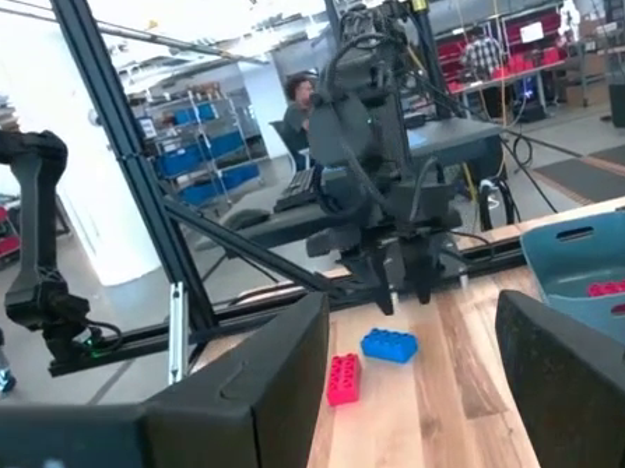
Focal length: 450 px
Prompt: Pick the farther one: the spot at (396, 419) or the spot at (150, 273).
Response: spot at (150, 273)

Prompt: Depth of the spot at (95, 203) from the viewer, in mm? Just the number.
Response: 4198

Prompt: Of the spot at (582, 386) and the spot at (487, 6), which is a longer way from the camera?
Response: spot at (487, 6)

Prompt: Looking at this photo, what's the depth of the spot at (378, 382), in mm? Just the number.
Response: 502

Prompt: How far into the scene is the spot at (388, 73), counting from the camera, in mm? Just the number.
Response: 483

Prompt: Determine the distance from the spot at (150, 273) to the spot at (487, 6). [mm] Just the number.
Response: 4272

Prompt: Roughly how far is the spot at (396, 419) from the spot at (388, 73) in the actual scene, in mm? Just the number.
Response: 361

